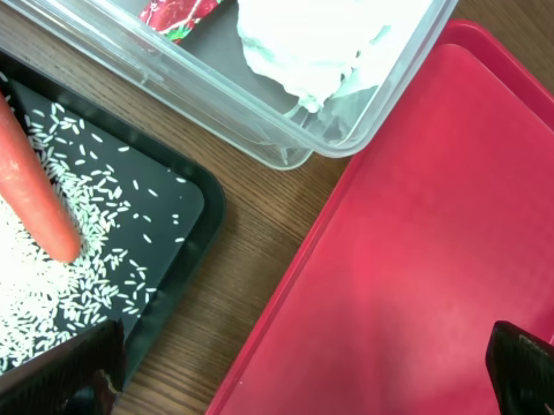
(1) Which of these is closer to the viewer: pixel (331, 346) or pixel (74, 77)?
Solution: It looks like pixel (74, 77) is nearer.
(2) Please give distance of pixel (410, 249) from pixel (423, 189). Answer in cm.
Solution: My estimate is 5.1 centimetres.
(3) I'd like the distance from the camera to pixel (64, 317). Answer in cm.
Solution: That's 24.3 centimetres.
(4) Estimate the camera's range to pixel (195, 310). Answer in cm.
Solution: It's about 26.5 centimetres away.
